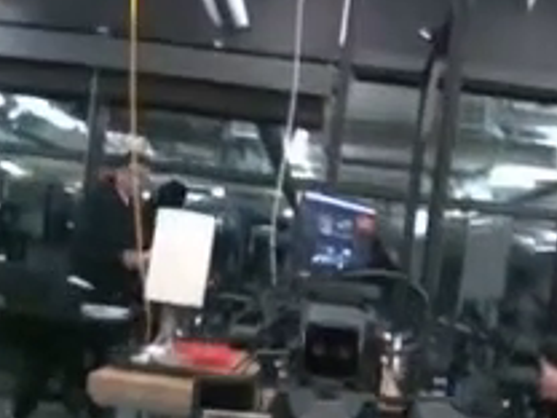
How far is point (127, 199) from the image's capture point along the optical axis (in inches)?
184.87

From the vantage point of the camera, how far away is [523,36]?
16.584 ft

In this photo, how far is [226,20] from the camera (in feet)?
16.866

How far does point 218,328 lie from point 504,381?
2.765ft

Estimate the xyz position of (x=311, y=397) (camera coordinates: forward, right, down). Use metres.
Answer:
(0.593, 0.024, 0.131)

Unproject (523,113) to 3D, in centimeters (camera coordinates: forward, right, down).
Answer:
(499.1, 140.7, -53.7)

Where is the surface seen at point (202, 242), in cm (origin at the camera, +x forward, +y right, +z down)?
(237.3, -20.5, 9.5)

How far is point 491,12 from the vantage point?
508.8 cm

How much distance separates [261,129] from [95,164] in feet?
3.175

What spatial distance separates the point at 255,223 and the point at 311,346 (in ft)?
14.129

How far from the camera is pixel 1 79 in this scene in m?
5.095

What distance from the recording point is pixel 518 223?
4.898m

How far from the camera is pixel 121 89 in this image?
16.691ft

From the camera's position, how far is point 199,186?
5016 millimetres

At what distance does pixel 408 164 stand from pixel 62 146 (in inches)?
77.91

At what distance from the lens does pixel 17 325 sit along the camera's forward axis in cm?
443.2
